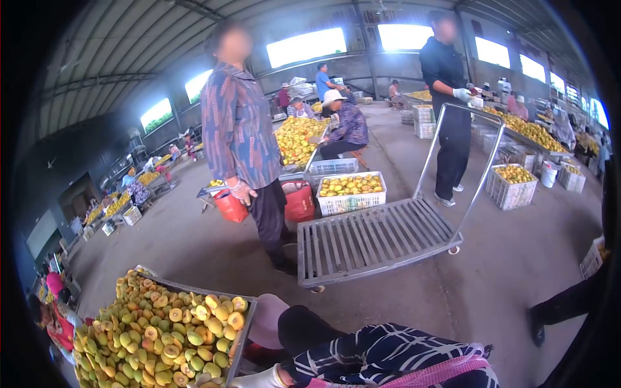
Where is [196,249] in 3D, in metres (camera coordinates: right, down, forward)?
(-1.217, 0.455, 1.748)

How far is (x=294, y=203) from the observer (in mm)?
1757

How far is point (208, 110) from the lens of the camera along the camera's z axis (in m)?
0.626

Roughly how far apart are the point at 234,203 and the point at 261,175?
1.236m

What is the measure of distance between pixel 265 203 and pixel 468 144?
1.758 m

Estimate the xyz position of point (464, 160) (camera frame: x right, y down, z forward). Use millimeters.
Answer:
(1380, -415, 1426)

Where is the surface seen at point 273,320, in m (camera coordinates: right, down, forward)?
(-0.174, 0.479, 0.720)

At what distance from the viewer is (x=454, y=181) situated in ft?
5.090

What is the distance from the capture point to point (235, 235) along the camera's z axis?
1872 millimetres

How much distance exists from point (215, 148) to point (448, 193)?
75.01 inches

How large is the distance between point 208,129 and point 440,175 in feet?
6.094

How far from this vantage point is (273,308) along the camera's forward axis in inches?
29.23

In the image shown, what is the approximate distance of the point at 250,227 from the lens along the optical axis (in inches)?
76.13

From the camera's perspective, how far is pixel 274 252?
118.1 cm

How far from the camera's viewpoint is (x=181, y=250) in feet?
5.800

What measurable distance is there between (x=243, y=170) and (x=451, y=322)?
134.3 centimetres

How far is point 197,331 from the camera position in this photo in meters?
0.542
